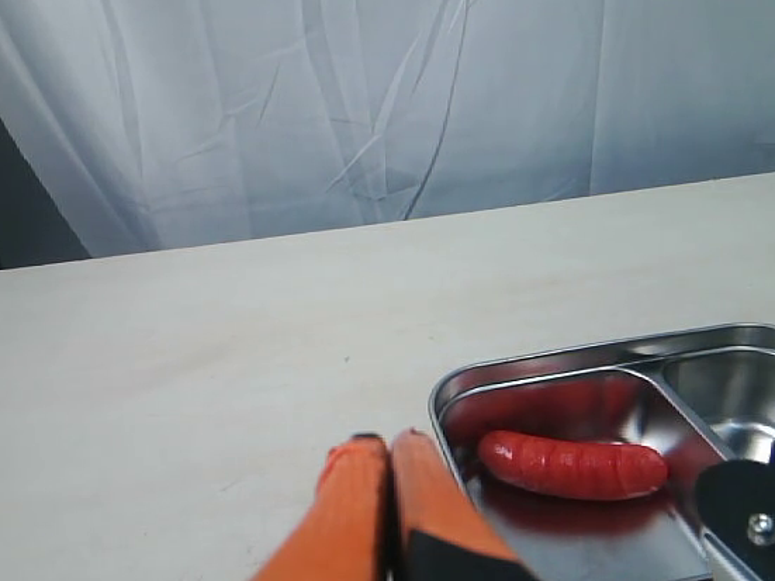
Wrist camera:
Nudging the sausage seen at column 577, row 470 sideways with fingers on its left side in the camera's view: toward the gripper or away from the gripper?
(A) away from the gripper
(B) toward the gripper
A
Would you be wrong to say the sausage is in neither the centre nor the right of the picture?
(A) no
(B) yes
B
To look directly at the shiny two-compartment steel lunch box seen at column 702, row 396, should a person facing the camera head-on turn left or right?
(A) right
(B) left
B
